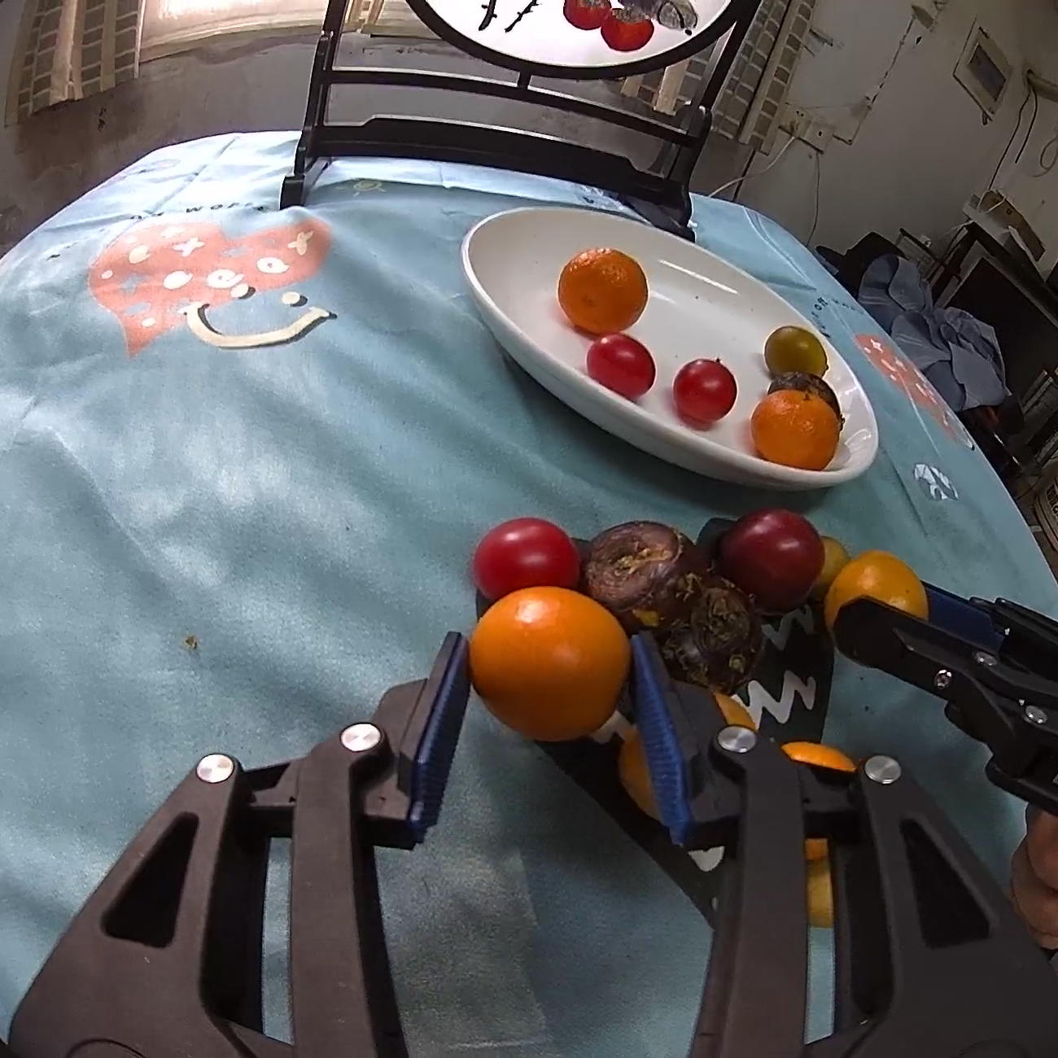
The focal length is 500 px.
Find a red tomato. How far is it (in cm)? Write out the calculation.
Position in the image: (526, 558)
Edges: (471, 566), (576, 548)
Size in the image = sqrt((576 - 471)^2 + (566 - 548)^2) = 107 px
Physical size ≈ 3.1 cm
Distance from the camera = focal length * physical size / size in the image = 500 * 3.1 / 107 = 14.5 cm
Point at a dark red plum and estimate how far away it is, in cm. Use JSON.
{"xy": [771, 554], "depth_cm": 15.7}
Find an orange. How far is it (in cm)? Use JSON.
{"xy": [547, 664], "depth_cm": 10.5}
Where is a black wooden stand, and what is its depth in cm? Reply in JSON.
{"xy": [498, 155], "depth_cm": 35.7}
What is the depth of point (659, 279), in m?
0.327
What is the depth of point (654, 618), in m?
0.132
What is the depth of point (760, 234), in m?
0.543
